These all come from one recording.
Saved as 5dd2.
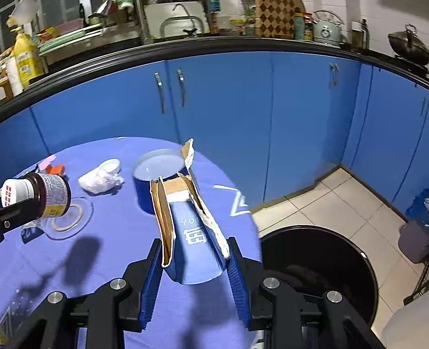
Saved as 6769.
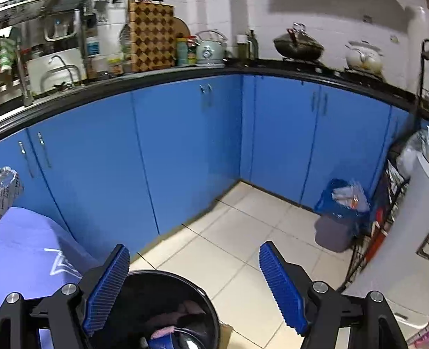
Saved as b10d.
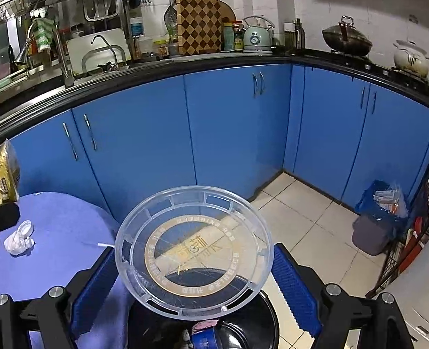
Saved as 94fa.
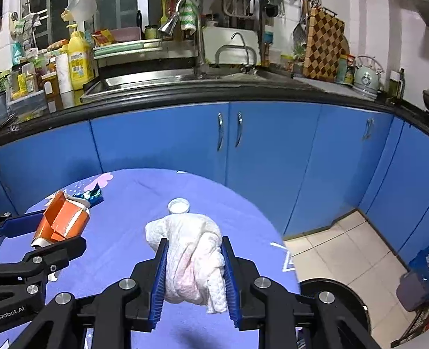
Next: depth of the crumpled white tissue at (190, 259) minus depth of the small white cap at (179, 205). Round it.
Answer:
-31 cm.
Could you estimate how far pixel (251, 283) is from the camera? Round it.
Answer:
8 cm.
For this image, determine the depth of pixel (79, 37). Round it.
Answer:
57 cm.
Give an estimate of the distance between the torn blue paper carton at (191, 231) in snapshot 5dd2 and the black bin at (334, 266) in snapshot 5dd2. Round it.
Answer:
32 cm.
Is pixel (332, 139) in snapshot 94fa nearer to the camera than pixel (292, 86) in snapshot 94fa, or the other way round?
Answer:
Pixel (292, 86) in snapshot 94fa.
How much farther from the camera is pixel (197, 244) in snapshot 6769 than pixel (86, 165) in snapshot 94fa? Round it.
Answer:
51 cm.
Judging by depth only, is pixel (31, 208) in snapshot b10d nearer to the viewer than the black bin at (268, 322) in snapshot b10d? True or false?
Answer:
False.
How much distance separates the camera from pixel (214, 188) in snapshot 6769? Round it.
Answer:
124 cm.
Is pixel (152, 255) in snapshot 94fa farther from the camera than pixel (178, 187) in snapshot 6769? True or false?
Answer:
False.
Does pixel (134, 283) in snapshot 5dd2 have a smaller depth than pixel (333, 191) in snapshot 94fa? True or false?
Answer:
True.
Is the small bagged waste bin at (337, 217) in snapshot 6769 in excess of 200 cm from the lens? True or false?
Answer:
False.
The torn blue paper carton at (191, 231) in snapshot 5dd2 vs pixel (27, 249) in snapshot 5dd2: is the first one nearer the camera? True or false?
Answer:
True.
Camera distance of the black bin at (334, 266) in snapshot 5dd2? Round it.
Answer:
31 cm.
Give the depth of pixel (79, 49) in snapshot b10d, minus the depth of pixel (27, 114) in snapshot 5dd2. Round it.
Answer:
34 cm.
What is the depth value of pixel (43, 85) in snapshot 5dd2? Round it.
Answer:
36 cm.
